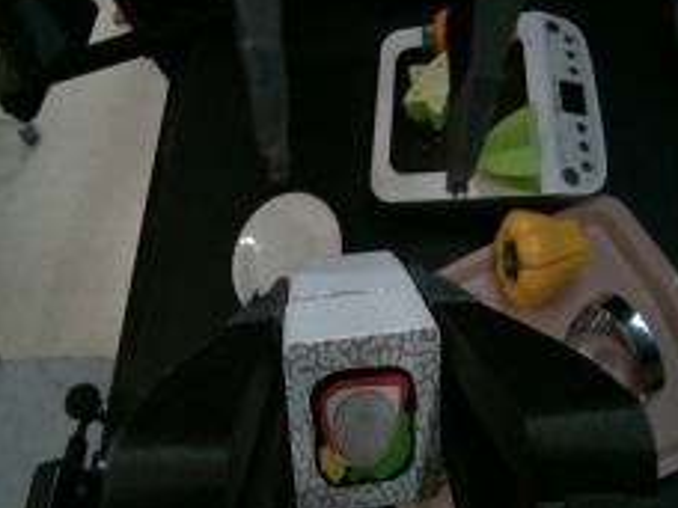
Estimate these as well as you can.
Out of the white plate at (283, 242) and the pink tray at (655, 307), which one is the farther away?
white plate
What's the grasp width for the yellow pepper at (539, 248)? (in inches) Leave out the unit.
2.4
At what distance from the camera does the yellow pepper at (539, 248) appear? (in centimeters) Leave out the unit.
32.3
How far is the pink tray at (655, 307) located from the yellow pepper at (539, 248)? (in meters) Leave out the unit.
0.090
